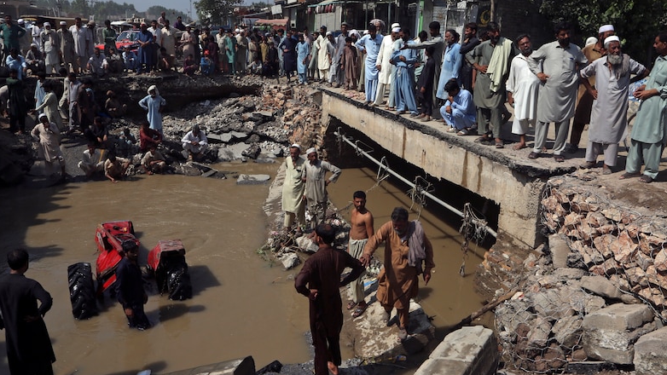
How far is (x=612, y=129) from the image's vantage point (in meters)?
5.84

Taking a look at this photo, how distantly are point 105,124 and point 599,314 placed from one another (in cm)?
1252

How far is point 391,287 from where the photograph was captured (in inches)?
213

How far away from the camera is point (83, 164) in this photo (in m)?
12.2

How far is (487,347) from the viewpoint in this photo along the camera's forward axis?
4.25 m

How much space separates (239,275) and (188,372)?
3146 mm

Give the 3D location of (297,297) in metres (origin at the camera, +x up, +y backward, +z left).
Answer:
(-1.54, -7.22, 0.50)

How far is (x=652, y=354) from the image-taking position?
391 centimetres

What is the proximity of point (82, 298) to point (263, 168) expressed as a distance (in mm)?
8015

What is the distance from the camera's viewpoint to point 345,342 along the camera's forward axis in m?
6.06

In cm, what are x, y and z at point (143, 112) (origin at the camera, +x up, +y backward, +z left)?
(257, -1772, 644)

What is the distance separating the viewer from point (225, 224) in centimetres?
992

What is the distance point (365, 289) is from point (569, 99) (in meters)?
3.56

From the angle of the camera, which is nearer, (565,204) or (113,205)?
(565,204)

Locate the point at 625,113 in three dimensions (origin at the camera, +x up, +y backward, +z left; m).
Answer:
(0.84, -5.79, -3.32)

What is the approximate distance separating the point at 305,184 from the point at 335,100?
5.47 meters

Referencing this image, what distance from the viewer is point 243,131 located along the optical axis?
52.6 feet

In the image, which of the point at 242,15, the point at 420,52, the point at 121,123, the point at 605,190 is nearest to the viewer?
the point at 605,190

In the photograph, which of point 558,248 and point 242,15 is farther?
point 242,15

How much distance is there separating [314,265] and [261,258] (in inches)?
165

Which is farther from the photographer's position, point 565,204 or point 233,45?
point 233,45

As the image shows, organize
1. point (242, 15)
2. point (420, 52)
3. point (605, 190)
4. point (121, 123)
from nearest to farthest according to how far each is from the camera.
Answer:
point (605, 190)
point (420, 52)
point (121, 123)
point (242, 15)

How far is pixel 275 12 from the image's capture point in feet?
113
